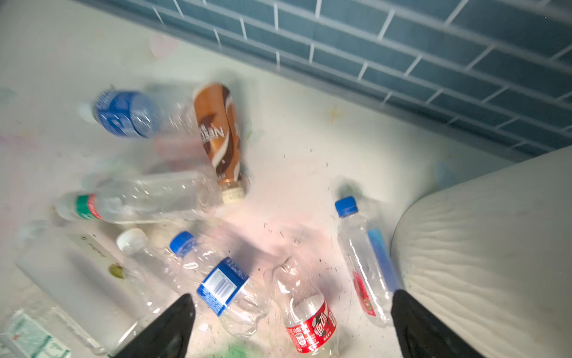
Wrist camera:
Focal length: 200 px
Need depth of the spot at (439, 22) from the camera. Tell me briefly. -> The camera is 24.1 cm from the spot at (439, 22).
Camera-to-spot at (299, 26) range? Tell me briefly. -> It's roughly 30.9 cm from the lens.
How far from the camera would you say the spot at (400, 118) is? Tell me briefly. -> 36.9 cm.
